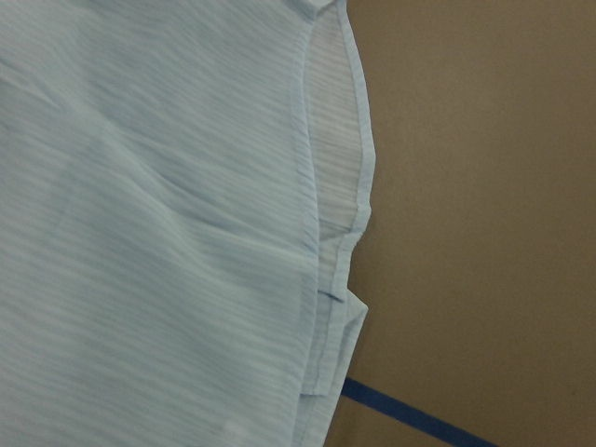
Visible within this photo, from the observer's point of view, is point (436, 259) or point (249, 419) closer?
point (249, 419)

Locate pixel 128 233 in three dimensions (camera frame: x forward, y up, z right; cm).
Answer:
(22.6, -0.6, -9.0)

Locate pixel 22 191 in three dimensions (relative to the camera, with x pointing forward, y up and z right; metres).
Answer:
(0.218, 0.016, -0.140)

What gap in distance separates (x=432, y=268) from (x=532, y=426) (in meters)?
0.110

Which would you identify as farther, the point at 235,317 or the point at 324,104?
the point at 324,104

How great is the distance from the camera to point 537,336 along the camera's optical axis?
0.266 metres

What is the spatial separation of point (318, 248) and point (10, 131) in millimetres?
175

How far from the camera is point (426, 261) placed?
0.847 ft

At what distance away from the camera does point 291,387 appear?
0.733ft

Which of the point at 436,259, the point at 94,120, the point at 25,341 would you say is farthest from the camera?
the point at 436,259

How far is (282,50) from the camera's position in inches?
10.60

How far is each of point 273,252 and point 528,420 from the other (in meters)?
0.181

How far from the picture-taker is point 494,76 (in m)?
0.301

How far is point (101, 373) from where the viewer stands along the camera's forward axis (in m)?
0.205

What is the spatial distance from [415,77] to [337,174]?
0.298 feet

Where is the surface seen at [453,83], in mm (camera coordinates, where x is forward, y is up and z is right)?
(292, 94, 105)

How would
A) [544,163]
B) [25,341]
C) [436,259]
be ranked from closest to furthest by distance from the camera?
[25,341]
[436,259]
[544,163]

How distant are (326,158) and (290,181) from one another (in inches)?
1.08

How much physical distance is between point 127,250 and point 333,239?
11.2cm

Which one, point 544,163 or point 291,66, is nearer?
point 291,66

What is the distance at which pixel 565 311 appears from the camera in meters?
0.274

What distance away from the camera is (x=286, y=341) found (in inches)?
8.99

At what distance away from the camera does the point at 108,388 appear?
20.5 cm
